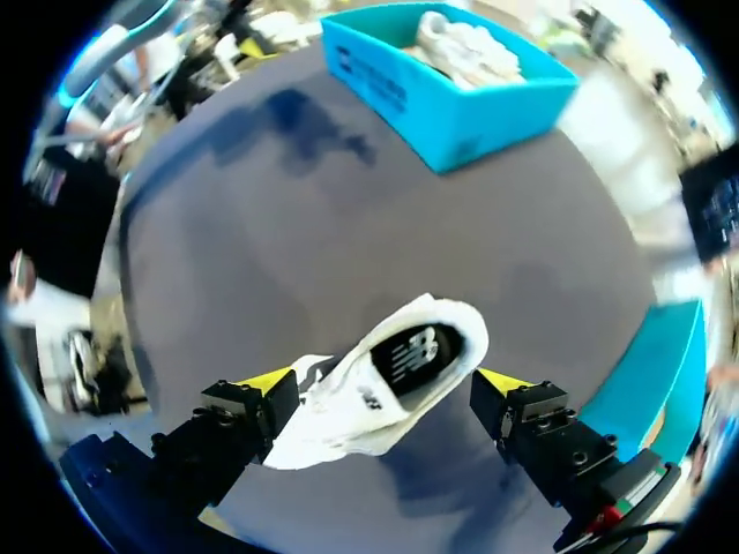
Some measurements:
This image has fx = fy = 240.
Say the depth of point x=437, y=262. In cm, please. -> 28.2 centimeters
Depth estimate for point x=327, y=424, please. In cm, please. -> 16.4 centimeters
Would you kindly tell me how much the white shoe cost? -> The photo can't tell me that.
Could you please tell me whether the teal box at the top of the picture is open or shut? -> It is open.
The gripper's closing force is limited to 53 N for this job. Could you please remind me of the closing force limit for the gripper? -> 53 N
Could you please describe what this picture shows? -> A white shoe with a black insole lies on a round grey table between two black gripper fingers, with bright teal boxes nearby and a blurry, busy room in the background.
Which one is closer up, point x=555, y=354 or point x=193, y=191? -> Point x=555, y=354
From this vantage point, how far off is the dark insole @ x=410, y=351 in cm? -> 22.8 centimeters
